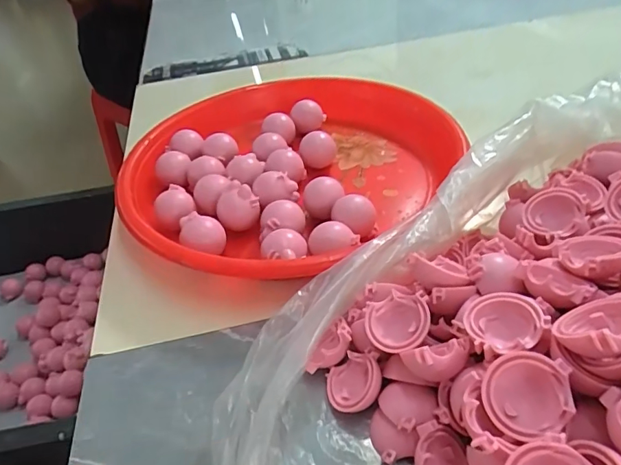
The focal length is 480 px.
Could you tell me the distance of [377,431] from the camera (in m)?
0.212

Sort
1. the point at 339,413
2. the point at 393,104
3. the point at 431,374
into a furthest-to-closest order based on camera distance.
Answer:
the point at 393,104 > the point at 339,413 > the point at 431,374

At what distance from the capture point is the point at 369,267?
252 millimetres

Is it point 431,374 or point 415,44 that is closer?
point 431,374

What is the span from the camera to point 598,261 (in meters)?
0.202

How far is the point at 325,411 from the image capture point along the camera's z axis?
0.228 meters

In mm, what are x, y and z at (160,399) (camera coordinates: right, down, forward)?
(-77, 86, 244)

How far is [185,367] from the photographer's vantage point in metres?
0.257

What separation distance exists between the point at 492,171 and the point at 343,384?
150 mm

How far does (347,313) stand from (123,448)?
0.409 ft

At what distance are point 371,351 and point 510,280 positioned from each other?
7.3 cm

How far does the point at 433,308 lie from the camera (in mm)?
220

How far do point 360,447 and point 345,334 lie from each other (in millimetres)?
51

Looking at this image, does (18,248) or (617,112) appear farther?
(18,248)

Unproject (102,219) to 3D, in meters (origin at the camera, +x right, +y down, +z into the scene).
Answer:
(-0.297, -0.019, 0.678)

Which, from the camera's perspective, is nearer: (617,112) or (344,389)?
(344,389)

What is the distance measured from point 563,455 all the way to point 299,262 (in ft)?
0.502

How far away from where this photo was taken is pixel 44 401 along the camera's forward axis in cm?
55.1

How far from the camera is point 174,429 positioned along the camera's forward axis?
0.754 feet

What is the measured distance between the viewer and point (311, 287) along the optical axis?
0.812 feet

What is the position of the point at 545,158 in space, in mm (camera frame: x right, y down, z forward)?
(151, -47, 305)

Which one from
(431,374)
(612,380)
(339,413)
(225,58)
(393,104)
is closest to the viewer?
(612,380)

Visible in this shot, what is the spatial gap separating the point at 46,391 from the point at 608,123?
2.025 feet
